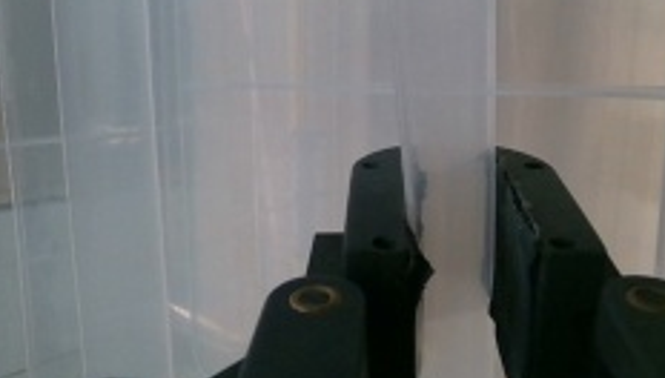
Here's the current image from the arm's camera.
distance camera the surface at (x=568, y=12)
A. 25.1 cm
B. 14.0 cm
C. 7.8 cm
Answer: A
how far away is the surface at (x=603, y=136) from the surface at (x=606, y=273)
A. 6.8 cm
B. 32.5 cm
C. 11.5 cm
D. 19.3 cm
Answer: D
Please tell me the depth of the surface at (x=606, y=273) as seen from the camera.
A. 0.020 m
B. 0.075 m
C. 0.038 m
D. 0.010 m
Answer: B
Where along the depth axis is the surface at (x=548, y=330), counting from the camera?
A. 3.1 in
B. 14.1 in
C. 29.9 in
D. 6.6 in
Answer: A
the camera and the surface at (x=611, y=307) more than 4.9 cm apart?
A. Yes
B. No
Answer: A
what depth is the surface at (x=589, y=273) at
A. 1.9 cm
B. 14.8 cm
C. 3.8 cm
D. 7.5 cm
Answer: D
